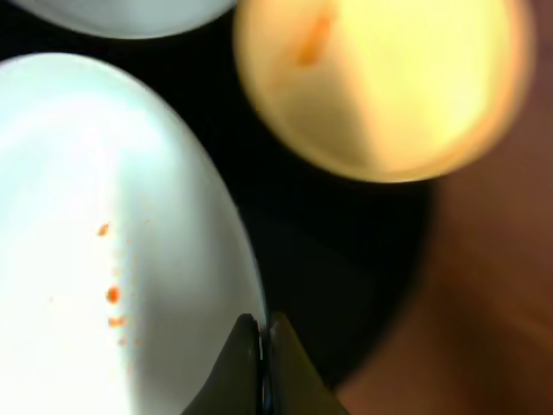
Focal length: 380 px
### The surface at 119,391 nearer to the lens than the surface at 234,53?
Yes.

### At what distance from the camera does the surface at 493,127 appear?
The surface at 493,127 sits about 9.2in away.

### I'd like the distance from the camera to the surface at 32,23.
It's 8.2in away.

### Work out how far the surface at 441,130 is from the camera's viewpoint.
Approximately 9.8in.

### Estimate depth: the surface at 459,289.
10.9in from the camera.

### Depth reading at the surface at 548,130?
It's 13.0in away.

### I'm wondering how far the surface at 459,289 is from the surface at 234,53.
Straight line: 9.0in.

